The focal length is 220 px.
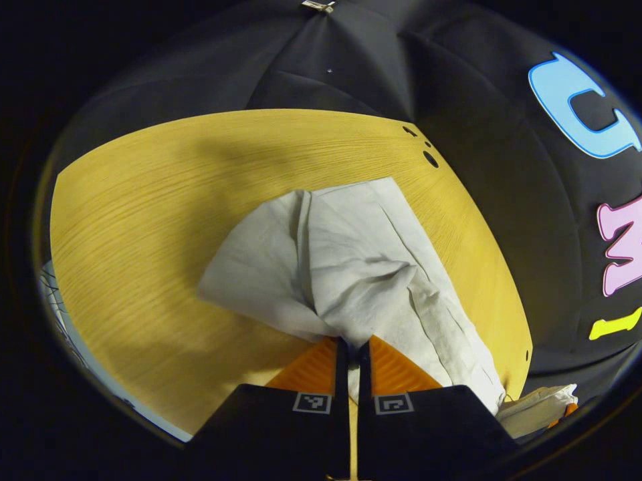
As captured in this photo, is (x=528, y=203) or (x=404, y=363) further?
(x=528, y=203)

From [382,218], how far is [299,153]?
108 mm

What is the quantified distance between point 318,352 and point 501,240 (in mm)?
677

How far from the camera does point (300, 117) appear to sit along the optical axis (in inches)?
8.36

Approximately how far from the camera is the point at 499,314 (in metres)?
0.31

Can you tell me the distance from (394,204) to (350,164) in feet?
0.23

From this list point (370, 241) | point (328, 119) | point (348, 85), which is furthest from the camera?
point (348, 85)

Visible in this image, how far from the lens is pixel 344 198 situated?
18.7 cm

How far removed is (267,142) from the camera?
0.552 feet

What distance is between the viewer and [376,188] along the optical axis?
225 millimetres

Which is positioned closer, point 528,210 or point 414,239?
point 414,239

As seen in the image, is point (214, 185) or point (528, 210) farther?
point (528, 210)

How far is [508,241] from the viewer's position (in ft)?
1.51

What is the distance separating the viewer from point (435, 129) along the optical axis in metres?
0.49

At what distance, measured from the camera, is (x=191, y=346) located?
0.08 m

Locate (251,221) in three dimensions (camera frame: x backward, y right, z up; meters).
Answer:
(-0.128, -0.043, 0.013)

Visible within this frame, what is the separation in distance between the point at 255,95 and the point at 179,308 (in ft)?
2.10

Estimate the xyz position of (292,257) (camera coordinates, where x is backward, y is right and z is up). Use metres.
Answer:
(-0.132, -0.018, -0.012)

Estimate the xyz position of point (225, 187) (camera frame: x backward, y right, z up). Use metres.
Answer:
(-0.131, -0.066, 0.040)

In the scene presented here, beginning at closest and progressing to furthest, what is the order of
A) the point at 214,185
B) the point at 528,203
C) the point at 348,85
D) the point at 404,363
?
the point at 404,363
the point at 214,185
the point at 528,203
the point at 348,85

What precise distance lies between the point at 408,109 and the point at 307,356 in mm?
720

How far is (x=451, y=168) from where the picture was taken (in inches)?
20.73

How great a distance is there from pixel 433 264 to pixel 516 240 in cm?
48.5
